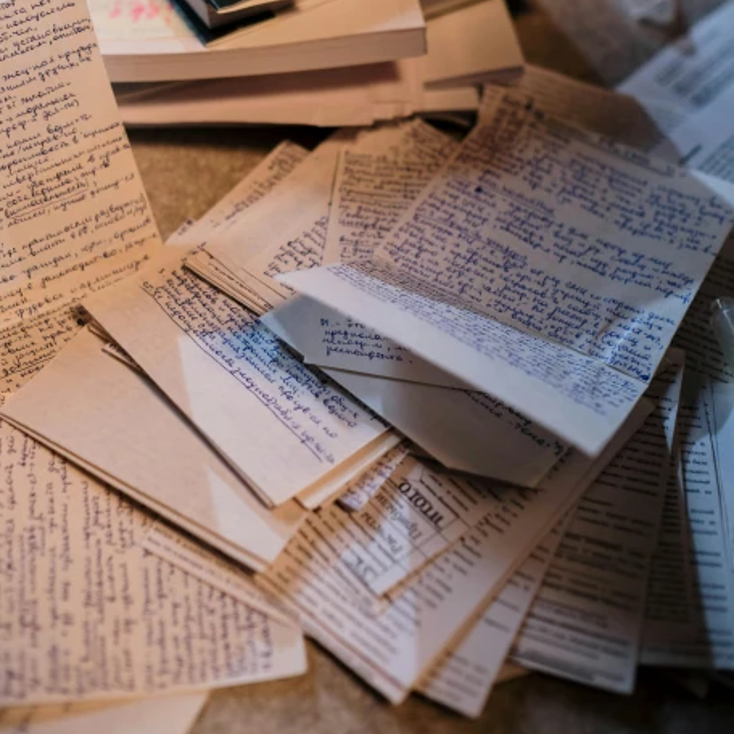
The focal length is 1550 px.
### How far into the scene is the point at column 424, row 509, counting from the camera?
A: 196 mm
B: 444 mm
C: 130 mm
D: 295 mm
B: 444 mm

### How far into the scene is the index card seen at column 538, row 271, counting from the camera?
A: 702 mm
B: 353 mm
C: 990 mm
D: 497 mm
D: 497 mm

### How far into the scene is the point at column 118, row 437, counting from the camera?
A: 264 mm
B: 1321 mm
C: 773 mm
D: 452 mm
D: 452 mm

